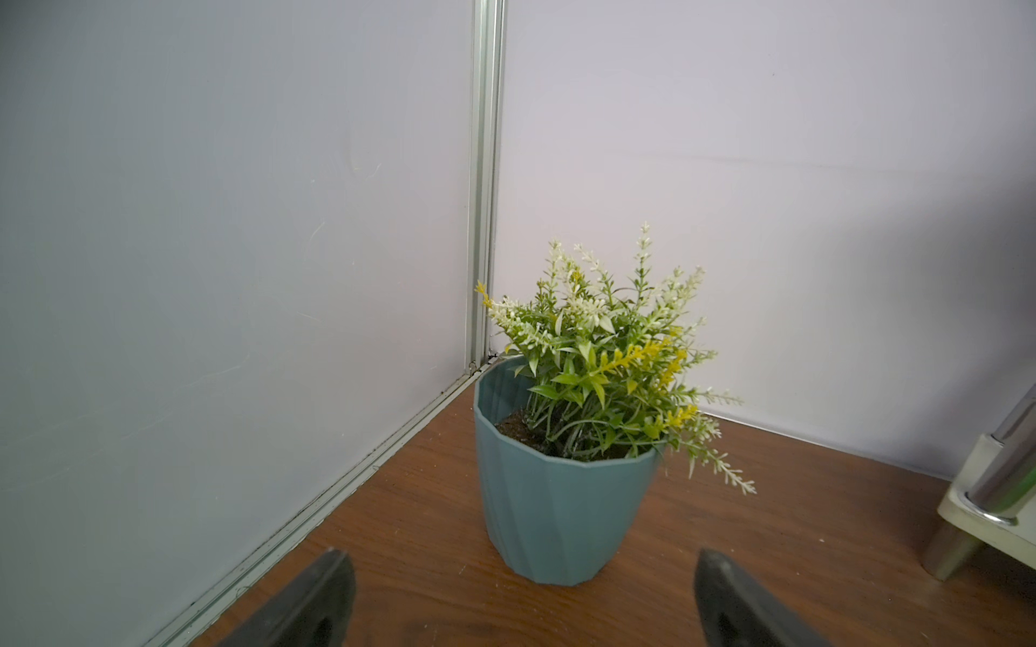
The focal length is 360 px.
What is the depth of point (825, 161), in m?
0.377
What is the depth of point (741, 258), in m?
0.435
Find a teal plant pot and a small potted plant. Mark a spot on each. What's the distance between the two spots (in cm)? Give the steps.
Teal plant pot: at (559, 506), depth: about 21.3 cm
Small potted plant: at (584, 385), depth: about 18.9 cm
Difference across the image: about 6.9 cm
Depth difference = 21.3 - 18.9 = 2.4 cm
Total distance = sqrt(difference across the image^2 + depth difference^2) = sqrt(6.9^2 + 2.4^2) = 7.3 cm
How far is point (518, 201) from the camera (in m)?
0.523
